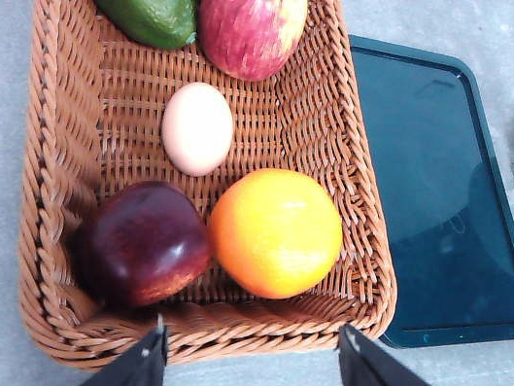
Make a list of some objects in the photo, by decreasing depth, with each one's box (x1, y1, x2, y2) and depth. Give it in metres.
1. green avocado: [94, 0, 196, 50], 0.285 m
2. brown wicker basket: [19, 0, 395, 369], 0.284 m
3. dark red apple: [197, 0, 308, 81], 0.283 m
4. egg: [161, 83, 233, 176], 0.266 m
5. orange fruit: [209, 169, 342, 298], 0.236 m
6. dark red apple: [76, 182, 211, 307], 0.209 m

